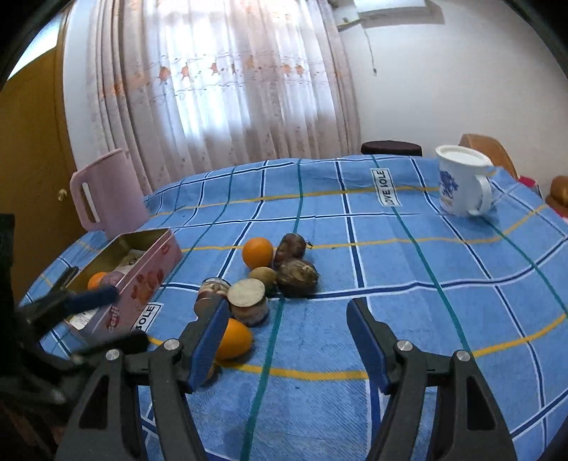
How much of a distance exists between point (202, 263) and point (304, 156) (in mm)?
1673

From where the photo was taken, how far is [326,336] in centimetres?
15.7

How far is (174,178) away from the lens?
1065 mm

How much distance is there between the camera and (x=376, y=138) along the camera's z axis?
213.9 cm

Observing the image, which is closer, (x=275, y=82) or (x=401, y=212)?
(x=401, y=212)

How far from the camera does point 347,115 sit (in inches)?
78.20

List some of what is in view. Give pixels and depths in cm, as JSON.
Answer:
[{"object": "pink jug", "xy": [107, 190], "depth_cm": 38.5}, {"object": "pink tin box", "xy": [142, 273], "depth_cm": 22.1}, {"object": "dark stool", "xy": [391, 147], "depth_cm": 167.3}]

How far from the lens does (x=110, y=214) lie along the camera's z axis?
409mm

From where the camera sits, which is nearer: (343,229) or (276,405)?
(276,405)

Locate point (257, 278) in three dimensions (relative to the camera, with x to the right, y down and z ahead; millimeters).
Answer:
(-27, 32, 204)

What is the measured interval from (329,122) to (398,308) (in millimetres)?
2104

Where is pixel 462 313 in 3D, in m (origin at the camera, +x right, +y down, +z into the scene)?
(0.149, 0.059, 0.132)

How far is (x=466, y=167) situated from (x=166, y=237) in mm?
436

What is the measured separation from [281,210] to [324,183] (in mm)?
98

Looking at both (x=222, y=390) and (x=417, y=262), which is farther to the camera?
(x=417, y=262)

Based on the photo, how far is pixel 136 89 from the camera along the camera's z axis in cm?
70.7

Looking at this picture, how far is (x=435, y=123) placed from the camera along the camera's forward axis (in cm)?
160.9

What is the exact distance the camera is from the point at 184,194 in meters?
0.490
